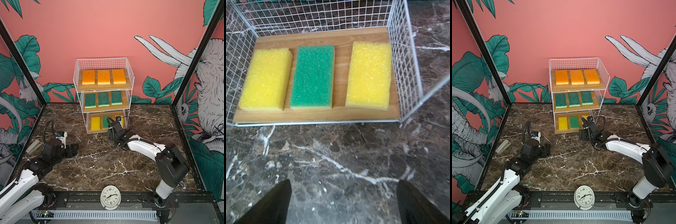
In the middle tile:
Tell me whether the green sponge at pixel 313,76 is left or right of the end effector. To grasp the green sponge at pixel 313,76, the jaws have to slide left.
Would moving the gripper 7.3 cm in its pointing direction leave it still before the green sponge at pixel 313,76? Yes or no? Yes
